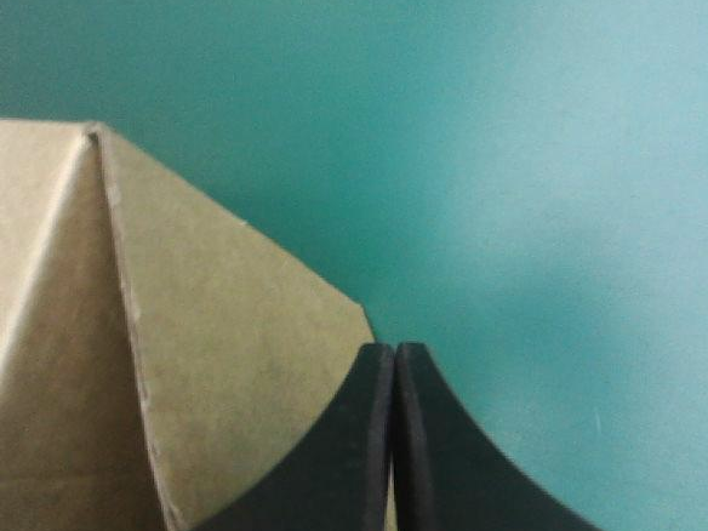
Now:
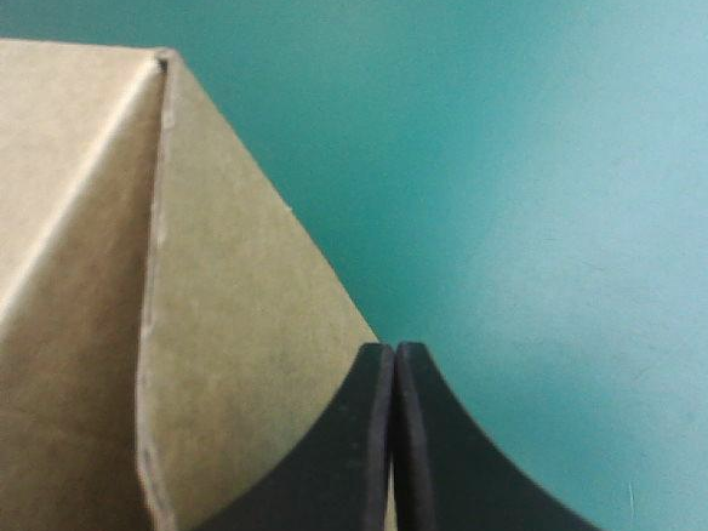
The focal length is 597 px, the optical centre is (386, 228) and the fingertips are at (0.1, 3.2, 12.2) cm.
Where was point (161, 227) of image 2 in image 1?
[134, 303]
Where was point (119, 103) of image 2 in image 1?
[57, 184]
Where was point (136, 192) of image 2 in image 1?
[90, 259]
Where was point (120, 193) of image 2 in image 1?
[75, 266]
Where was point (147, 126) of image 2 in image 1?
[89, 199]
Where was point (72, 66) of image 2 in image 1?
[6, 146]
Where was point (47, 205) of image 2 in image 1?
[8, 296]
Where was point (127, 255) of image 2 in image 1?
[92, 316]
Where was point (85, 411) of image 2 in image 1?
[80, 457]
